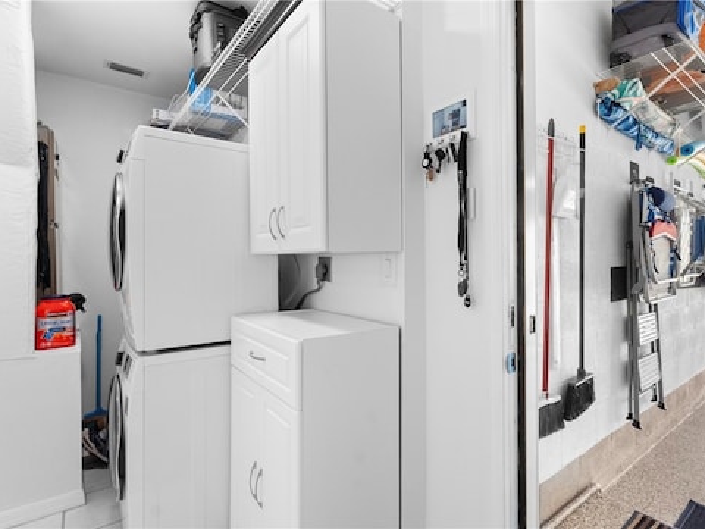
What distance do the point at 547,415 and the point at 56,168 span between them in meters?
3.67

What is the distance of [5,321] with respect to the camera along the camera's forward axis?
1.82 meters

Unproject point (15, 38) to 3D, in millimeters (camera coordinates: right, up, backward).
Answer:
(-1688, 1132, -1847)

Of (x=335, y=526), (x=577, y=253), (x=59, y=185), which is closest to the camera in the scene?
(x=335, y=526)

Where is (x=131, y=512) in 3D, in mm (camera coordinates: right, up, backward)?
(-893, -1002, -1479)

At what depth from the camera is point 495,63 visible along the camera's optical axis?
1066mm

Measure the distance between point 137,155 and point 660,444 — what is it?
3.47m

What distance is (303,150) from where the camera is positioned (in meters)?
1.26

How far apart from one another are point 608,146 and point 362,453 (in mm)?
2070

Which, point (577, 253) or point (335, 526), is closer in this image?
point (335, 526)

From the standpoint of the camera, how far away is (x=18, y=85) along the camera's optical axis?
1866 mm

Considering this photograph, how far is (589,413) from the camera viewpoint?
1.88 meters

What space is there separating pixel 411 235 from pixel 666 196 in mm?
1847

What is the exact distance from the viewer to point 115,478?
1.84 metres

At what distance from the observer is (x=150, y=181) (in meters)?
1.52

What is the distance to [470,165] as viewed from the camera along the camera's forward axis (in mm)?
1137

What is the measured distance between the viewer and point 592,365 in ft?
6.18

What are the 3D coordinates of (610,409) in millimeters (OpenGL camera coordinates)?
(1470, -822, -2008)

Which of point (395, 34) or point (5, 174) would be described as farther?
point (5, 174)

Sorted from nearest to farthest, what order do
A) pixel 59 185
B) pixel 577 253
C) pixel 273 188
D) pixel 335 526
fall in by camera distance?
1. pixel 335 526
2. pixel 273 188
3. pixel 577 253
4. pixel 59 185

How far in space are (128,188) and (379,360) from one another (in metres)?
1.23

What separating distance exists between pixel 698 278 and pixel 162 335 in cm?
379

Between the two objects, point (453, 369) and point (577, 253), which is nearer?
point (453, 369)
